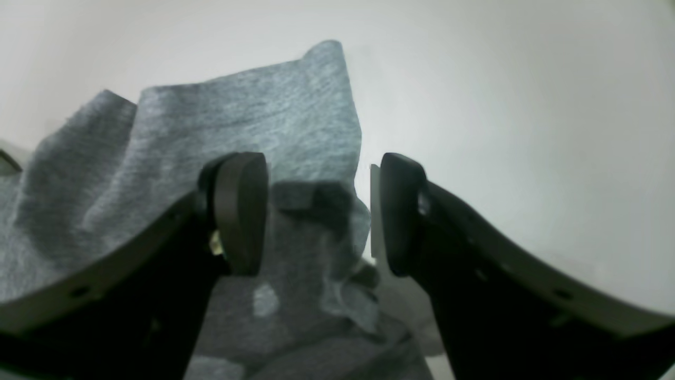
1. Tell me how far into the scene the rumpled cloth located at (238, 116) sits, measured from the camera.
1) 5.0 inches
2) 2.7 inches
1)
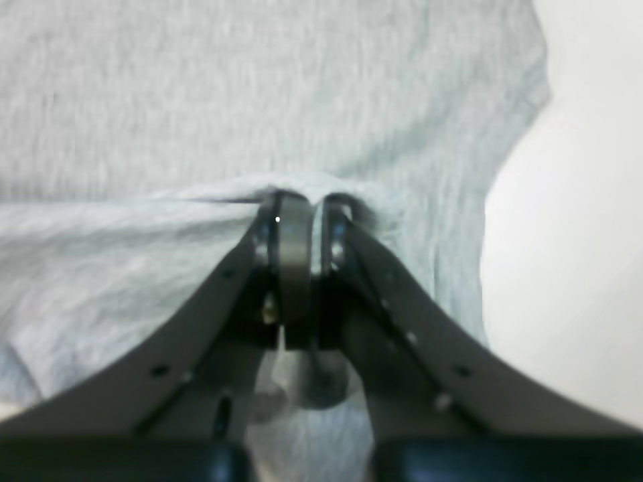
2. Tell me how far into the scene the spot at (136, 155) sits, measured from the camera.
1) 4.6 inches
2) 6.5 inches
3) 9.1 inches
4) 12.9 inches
2)
